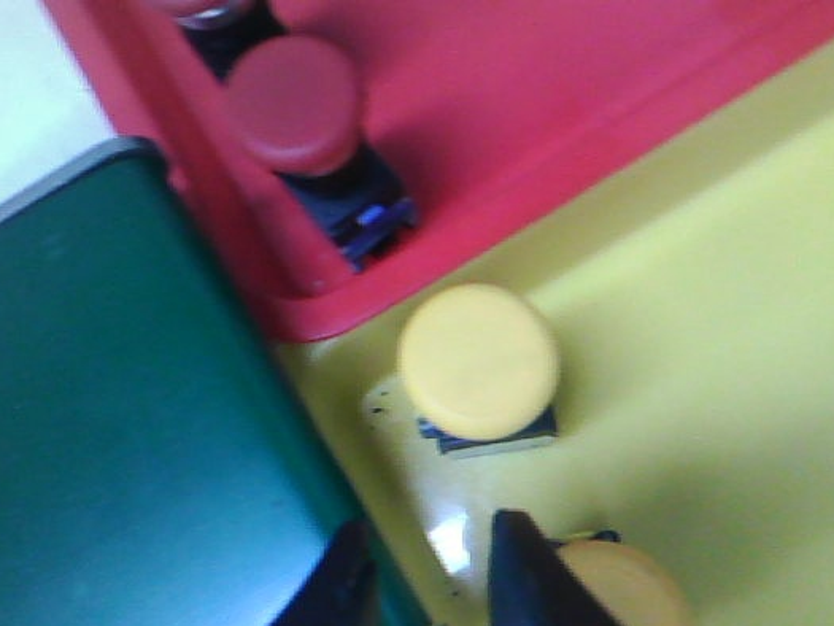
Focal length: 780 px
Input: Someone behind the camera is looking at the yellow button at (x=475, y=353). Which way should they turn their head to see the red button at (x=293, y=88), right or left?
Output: Left.
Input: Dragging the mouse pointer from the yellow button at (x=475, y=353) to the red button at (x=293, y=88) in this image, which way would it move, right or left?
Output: Left.
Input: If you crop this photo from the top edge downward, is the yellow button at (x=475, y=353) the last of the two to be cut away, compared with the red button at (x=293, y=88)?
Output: Yes.
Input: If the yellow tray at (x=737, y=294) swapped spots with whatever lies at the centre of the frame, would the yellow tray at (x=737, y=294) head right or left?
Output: Left.
